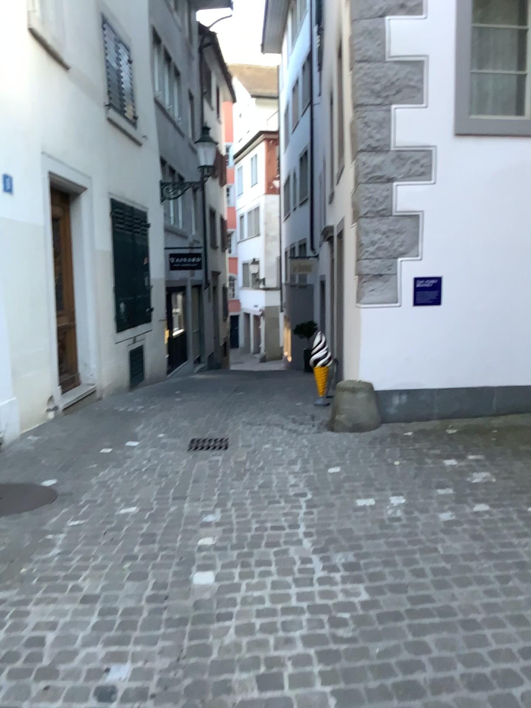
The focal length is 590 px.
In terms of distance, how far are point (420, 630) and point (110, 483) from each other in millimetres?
2656

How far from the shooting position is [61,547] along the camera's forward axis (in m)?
3.16

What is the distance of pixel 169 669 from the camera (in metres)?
2.07

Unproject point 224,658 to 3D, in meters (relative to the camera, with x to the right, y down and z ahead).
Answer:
(-0.15, 1.13, 2.13)

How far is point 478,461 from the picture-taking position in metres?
4.41

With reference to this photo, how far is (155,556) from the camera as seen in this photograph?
304cm

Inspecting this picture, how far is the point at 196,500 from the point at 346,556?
1.29 m

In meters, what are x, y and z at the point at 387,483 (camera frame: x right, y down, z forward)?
(0.83, 0.93, 3.99)

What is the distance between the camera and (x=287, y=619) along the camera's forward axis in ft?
7.77

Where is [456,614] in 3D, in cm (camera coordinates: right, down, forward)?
(76, 106, 233)

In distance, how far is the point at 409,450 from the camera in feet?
15.9

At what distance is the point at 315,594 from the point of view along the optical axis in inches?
101

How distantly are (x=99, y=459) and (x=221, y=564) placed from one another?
2.33m

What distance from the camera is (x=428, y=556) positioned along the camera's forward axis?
2852 mm

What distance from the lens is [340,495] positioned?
3.82 m
